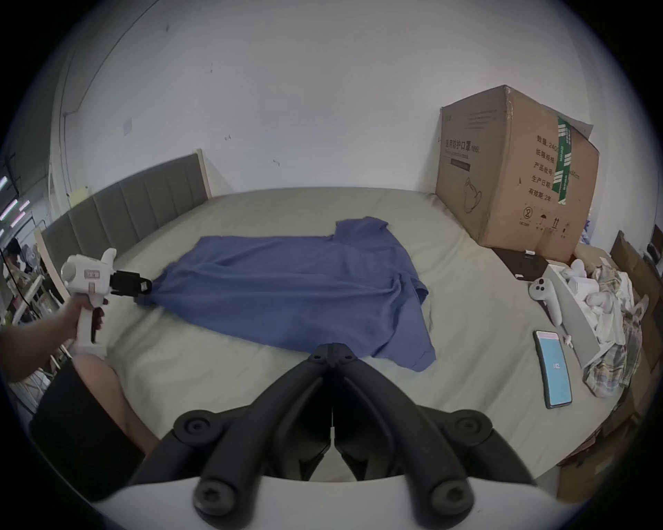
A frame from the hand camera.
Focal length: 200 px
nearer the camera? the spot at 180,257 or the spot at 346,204 the spot at 180,257
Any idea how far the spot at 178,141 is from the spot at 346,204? 1.427 m
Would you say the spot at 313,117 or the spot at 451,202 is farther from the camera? the spot at 313,117
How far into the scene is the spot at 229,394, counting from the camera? 0.201 m
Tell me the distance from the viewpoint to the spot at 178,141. 0.994 m
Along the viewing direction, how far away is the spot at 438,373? 0.218 m
